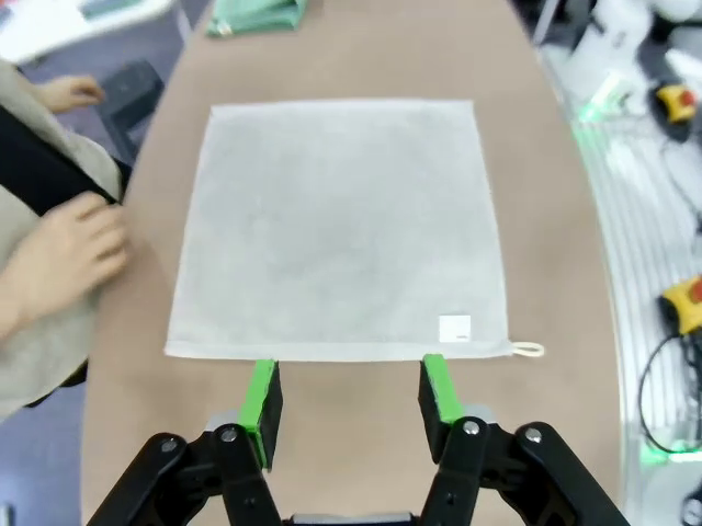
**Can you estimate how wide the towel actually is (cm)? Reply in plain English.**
Looks like 36 cm.

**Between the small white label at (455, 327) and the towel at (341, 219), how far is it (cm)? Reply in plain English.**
Around 17 cm.

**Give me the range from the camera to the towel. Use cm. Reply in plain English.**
I'd say 44 cm.

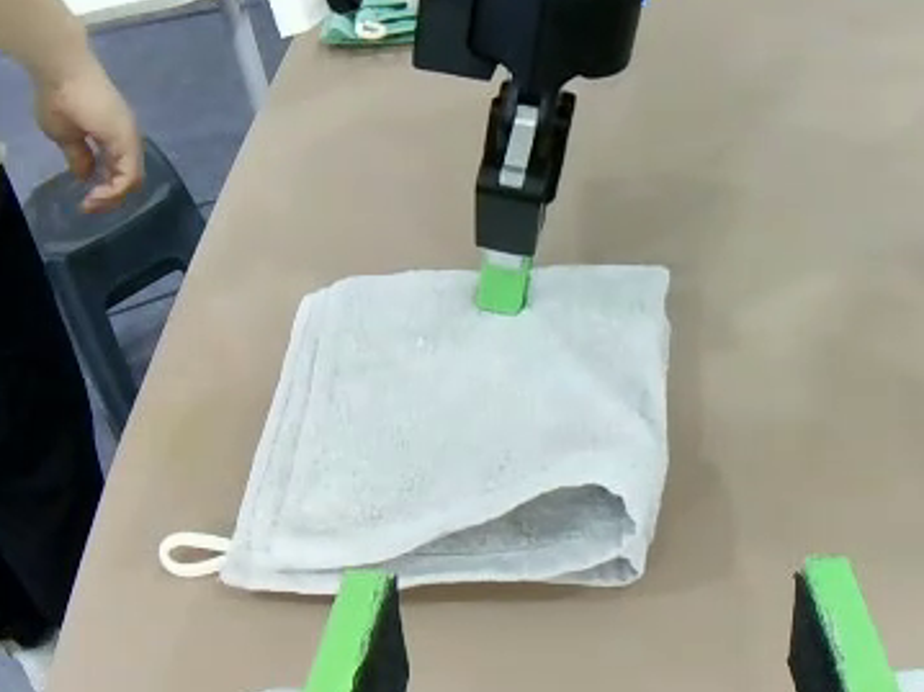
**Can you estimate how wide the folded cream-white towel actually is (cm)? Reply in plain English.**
Looks like 19 cm.

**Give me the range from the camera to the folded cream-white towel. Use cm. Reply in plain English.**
I'd say 43 cm.

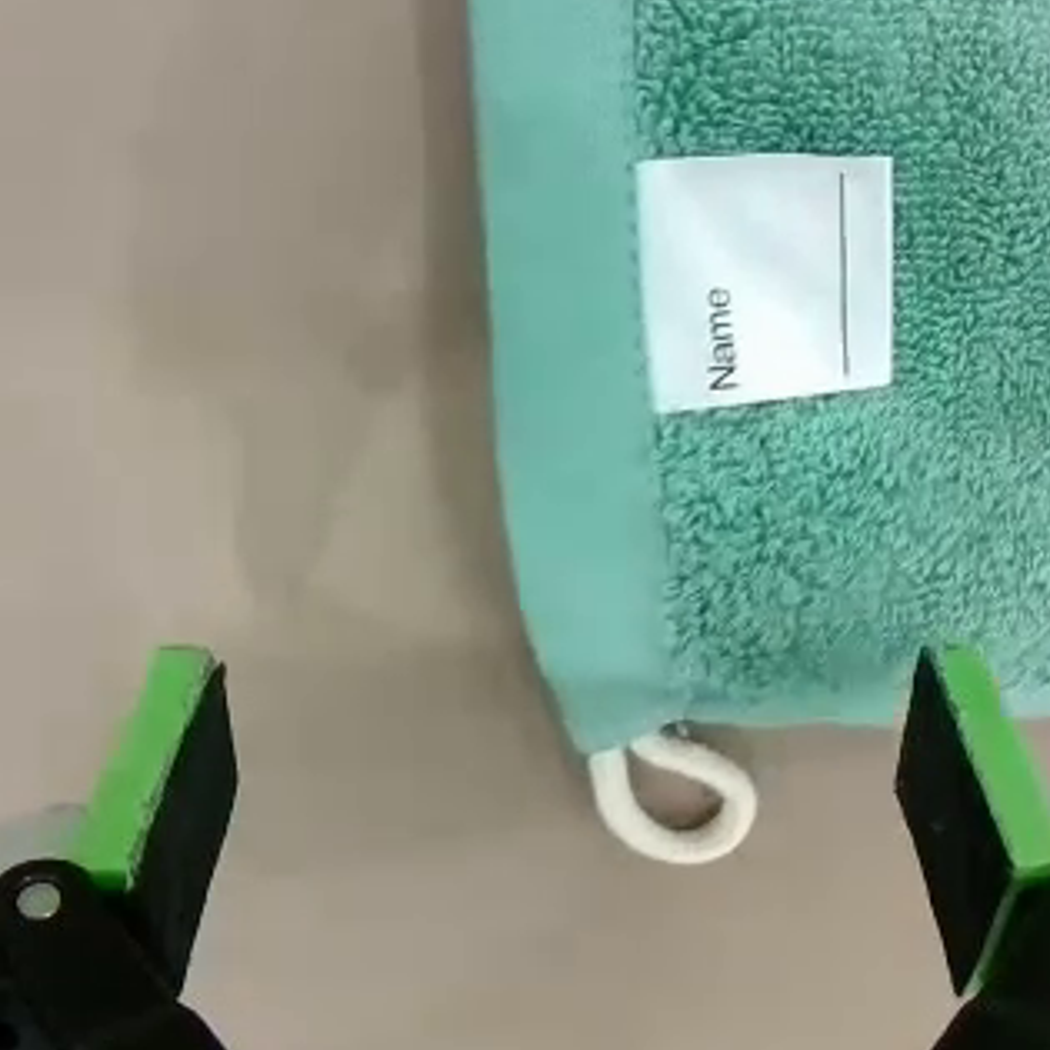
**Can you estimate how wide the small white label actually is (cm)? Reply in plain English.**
Looks like 3 cm.

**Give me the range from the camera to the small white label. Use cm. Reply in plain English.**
I'd say 15 cm.

